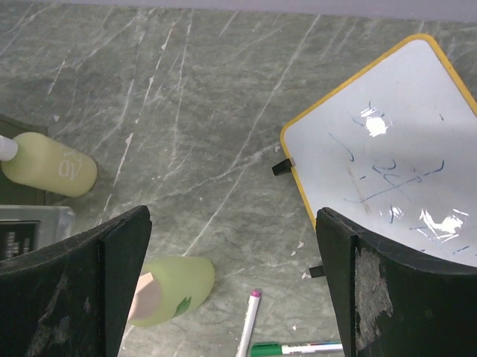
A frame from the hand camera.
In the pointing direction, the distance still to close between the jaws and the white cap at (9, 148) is 18.5 cm.
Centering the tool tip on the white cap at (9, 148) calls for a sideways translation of 30.3 cm to the left.
